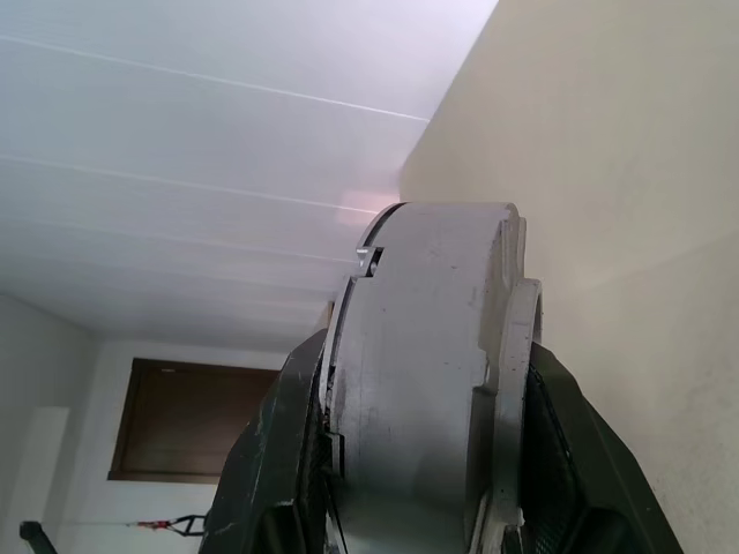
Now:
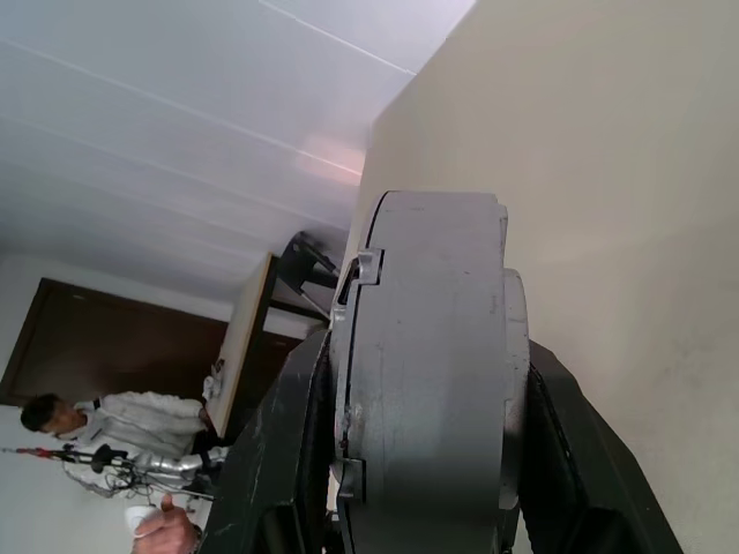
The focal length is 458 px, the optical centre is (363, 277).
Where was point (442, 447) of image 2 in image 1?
moved
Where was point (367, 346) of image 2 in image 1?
moved
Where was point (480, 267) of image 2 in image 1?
moved
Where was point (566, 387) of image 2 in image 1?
on the gripper
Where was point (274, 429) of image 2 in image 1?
on the gripper
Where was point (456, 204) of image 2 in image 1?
moved
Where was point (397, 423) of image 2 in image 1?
moved
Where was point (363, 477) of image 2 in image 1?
on the gripper
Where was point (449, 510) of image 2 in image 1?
on the gripper
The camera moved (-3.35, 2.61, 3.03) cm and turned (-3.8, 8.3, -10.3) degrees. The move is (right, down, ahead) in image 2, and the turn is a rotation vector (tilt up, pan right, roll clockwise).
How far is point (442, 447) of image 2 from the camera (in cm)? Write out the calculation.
Same point in image 1: it moved, so can't triangulate
Depth by eye ≈ 6.7 cm
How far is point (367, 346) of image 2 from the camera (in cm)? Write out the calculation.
Same point in image 1: it moved, so can't triangulate
Depth by eye ≈ 7.2 cm
